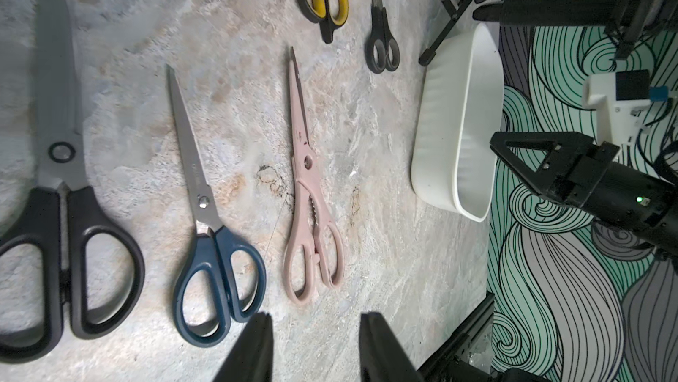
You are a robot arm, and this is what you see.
Laying a cloth over one half of the frame, right or left, which half leaves the large black scissors at pixel (58, 142) uncovered?
Answer:
right
Approaching the large black scissors at pixel (58, 142) to sweep it apart from the blue scissors at pixel (219, 242): come at it from the left or right, in camera terms?
Answer:
right
Scanning the photo bottom row first and moving up, which gets encountered later, the blue scissors at pixel (219, 242) or the large black scissors at pixel (58, 142)?
Answer:
the large black scissors
